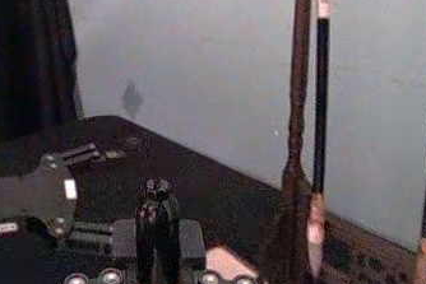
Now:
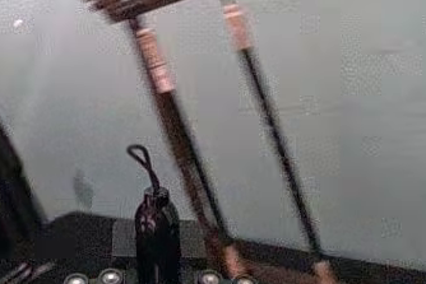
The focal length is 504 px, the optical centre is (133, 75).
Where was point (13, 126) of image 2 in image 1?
[80, 16]
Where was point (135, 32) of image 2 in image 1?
out of view
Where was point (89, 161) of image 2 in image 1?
[151, 72]
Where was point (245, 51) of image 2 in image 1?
out of view
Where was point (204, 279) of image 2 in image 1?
on the gripper
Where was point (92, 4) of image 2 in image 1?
out of view
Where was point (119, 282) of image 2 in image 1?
on the gripper
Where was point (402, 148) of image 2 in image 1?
out of view
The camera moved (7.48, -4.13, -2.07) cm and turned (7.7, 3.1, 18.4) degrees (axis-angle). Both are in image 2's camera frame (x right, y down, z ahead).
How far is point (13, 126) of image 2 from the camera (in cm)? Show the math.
Same point in image 1: (80, 16)
Lens distortion: small
Without the rotation = (80, 16) rotated by (-7.7, -3.1, -18.4) degrees = (48, 107)
Shift in x = 48 − 13 = 35 px
Pixels from centre = 48 − 133 = -85 px
Depth = (focal length × move right − pixels from centre × move ahead) ÷ shift = (504 × 7.48 − (-85) × (-2.07)) ÷ 35 = (3769.92 − 175.95) ÷ 35 = 3593.97 ÷ 35 = 102.7 cm
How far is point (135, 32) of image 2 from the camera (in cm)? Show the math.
Same point in image 1: out of view, so can't triangulate
Depth ≈ 38.7 cm
